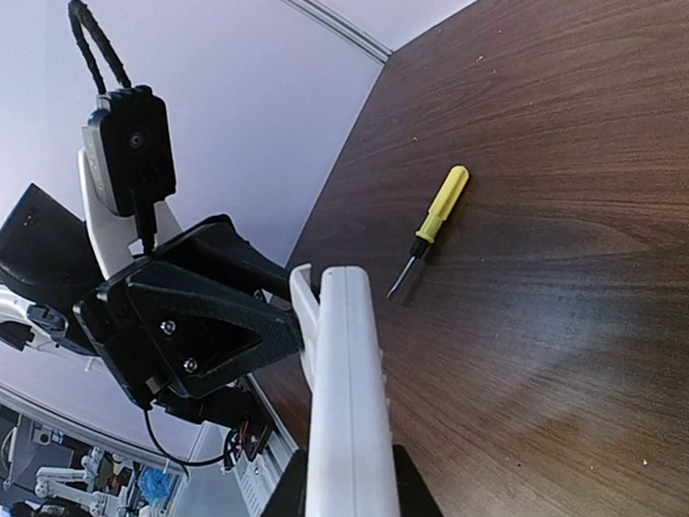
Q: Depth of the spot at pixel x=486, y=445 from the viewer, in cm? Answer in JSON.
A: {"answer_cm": 23.2}
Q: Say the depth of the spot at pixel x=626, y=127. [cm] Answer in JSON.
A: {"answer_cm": 23.1}
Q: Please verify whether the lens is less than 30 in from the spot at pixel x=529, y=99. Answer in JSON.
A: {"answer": true}
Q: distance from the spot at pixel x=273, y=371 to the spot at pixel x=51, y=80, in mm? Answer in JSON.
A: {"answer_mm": 692}
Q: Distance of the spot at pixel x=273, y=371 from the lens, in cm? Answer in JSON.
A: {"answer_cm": 58.3}
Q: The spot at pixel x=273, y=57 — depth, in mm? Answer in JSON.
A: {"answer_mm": 761}
